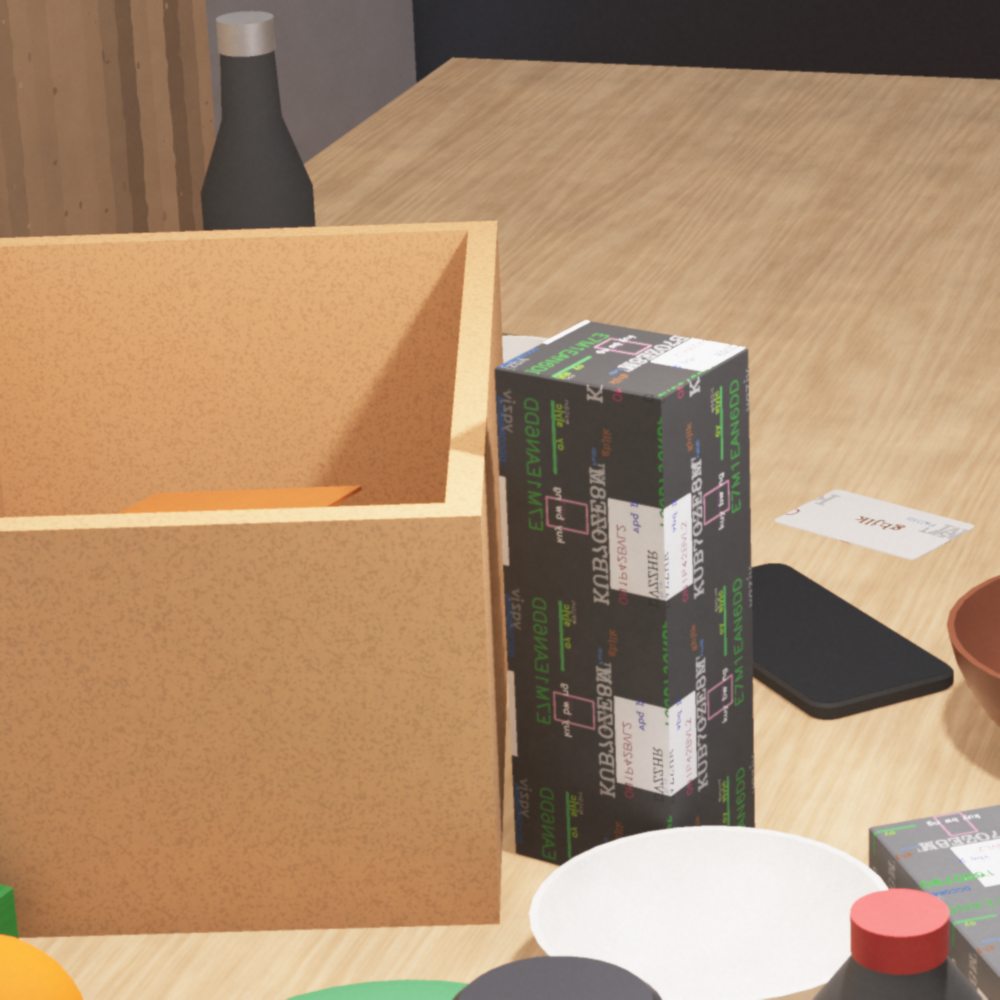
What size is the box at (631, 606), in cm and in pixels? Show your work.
Physical size ≈ 19.7 cm
Endpoints: (619, 326), (642, 833)
Size in pixels = √((642 - 619)² + (833 - 326)²) = 508 px
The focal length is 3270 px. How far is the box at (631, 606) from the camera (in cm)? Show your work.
Depth = focal length × physical size / size in pixels = 3270 × 19.7 / 508 = 126.8 cm
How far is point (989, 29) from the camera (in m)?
4.010
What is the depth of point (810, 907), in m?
1.239
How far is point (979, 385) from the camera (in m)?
1.815
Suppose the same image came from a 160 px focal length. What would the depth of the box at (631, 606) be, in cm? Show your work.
Depth = focal length × physical size / size in pixels = 160 × 19.7 / 508 = 6.2 cm
